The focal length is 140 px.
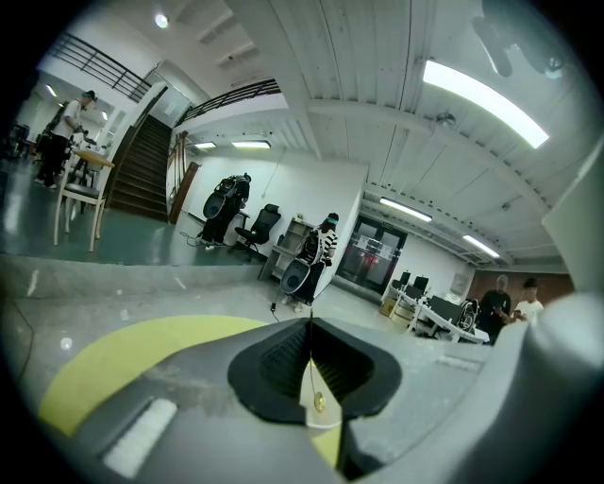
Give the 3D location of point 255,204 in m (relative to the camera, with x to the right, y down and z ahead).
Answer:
(-1.182, -0.929, 3.230)

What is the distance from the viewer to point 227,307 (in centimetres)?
149.0

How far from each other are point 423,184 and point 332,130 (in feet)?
6.790

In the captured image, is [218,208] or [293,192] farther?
[293,192]

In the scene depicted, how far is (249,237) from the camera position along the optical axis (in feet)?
8.482

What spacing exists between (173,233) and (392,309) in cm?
529.0

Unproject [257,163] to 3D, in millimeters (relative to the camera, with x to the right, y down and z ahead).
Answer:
(-1287, -2175, 3442)

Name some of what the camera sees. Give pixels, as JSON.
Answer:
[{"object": "spoon", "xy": [319, 402]}, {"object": "cup", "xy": [322, 426]}]

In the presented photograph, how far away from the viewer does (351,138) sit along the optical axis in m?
2.113

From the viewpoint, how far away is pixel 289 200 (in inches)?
117.82

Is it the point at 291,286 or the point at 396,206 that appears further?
the point at 396,206

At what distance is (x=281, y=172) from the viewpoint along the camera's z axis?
3164mm

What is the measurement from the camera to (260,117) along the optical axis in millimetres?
2088

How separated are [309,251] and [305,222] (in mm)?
839

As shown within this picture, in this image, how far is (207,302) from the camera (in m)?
1.376

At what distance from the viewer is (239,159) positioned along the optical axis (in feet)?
12.004

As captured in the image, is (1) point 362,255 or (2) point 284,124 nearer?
(2) point 284,124

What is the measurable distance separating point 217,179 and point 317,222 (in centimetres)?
351.8
